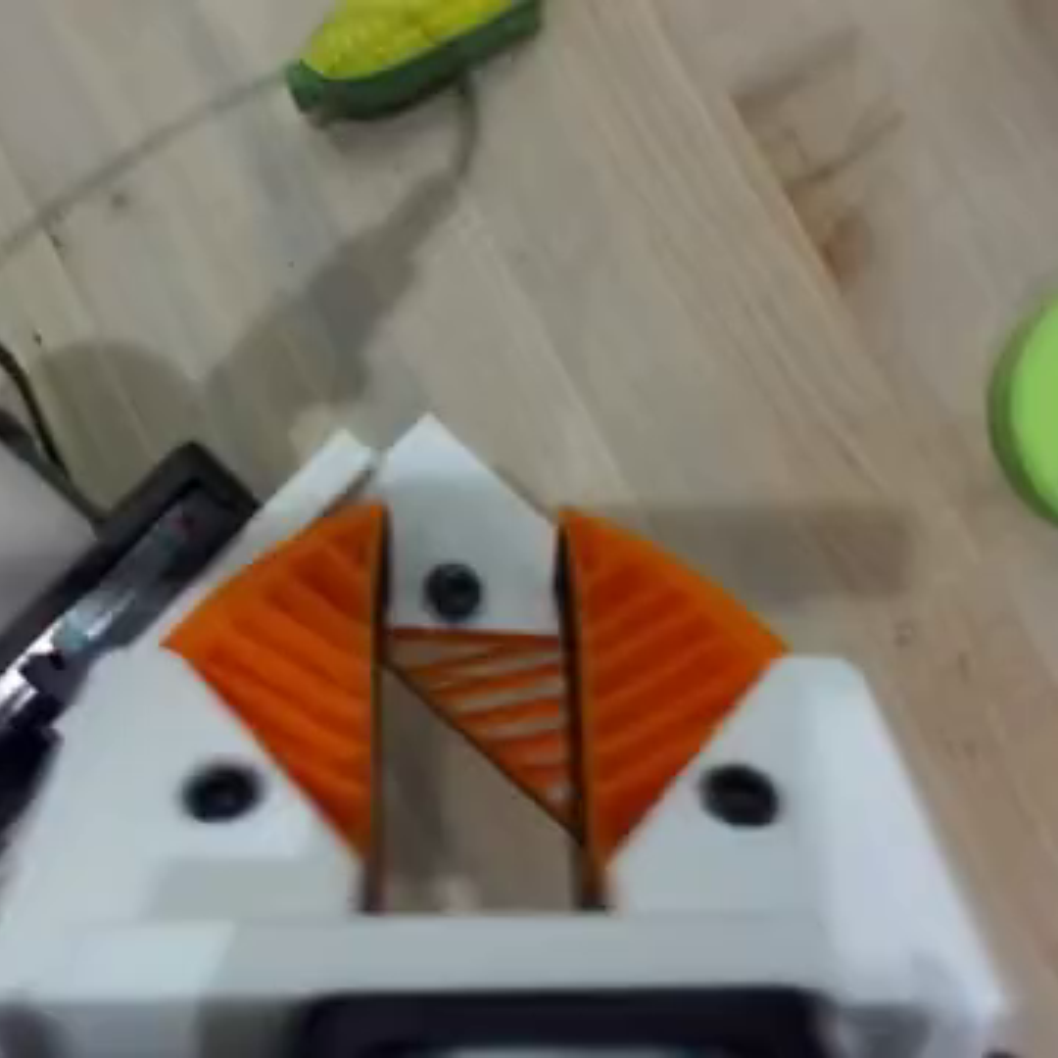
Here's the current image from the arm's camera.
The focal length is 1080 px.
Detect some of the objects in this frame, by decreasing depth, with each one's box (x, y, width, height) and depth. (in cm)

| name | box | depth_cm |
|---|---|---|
| dark round object | [423, 564, 59, 59] | 20.3 |
| dark round object | [702, 764, 80, 65] | 9.6 |
| dark round object | [182, 761, 80, 62] | 9.5 |

